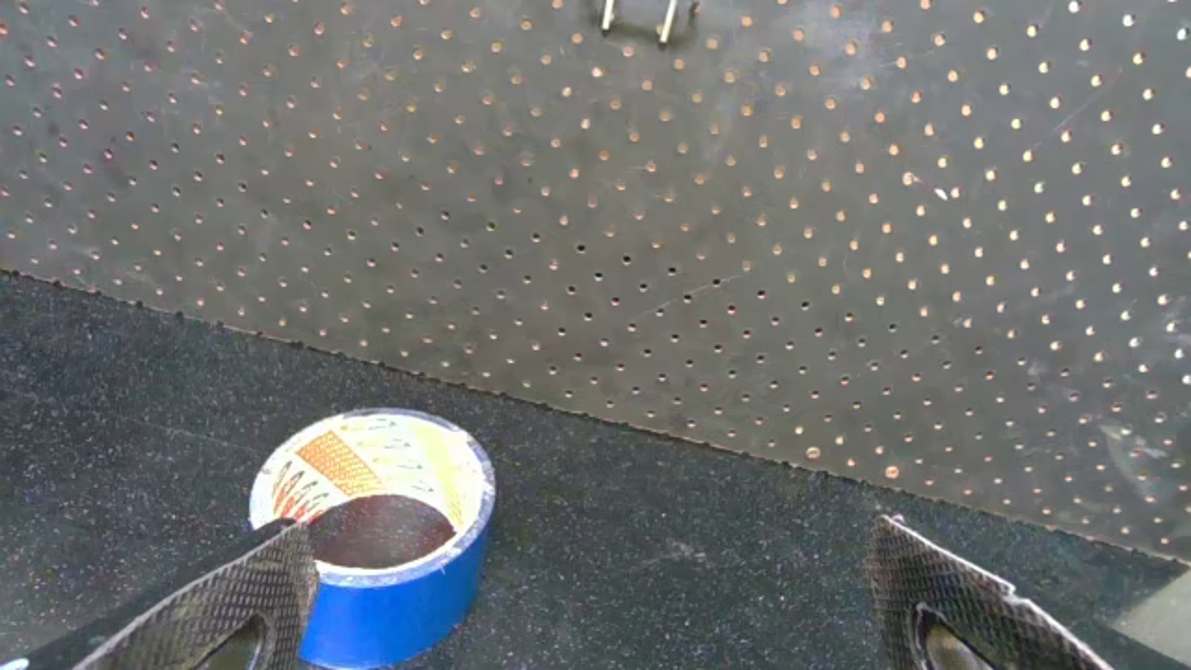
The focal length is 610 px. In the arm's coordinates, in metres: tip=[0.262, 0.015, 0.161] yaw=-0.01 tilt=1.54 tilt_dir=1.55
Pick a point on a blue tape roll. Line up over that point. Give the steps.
Blue tape roll: at (391, 611)
Where the gripper would land: below the image
Error right in the image ~ -0.044 m
Error up in the image ~ 0.062 m
Image right, in the arm's axes = (cos(yaw), sin(yaw)) = (cos(-0.01), sin(-0.01)) = (1.000, -0.010)
Image up, in the arm's axes = (-sin(yaw), cos(yaw)) = (0.010, 1.000)
Move = error right * image right + error up * image up = -0.044 * (1.000, -0.010) + 0.062 * (0.010, 1.000) = (-0.043, 0.062) m
New position = tip + move = (0.262, 0.015) + (-0.043, 0.062) = (0.219, 0.077) m
Distance to move = sqrt((-0.043)**2 + 0.062**2) = 0.075 m
Lined up before moving (within 0.02 m)? 0.075 >= 0.02, so no
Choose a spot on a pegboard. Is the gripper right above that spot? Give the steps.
Pegboard: at (791, 239)
Where the gripper would land: below the image
Error right in the image ~ 0.109 m
Error up in the image ~ 0.242 m
Image right, in the arm's axes = (cos(yaw), sin(yaw)) = (cos(-0.01), sin(-0.01)) = (1.000, -0.010)
Image up, in the arm's axes = (-sin(yaw), cos(yaw)) = (0.010, 1.000)
Move = error right * image right + error up * image up = 0.109 * (1.000, -0.010) + 0.242 * (0.010, 1.000) = (0.111, 0.241) m
New position = tip + move = (0.262, 0.015) + (0.111, 0.241) = (0.373, 0.256) m
Distance to move = sqrt(0.111**2 + 0.241**2) = 0.265 m
Lined up (within 0.02 m)? 0.265 >= 0.02, so no
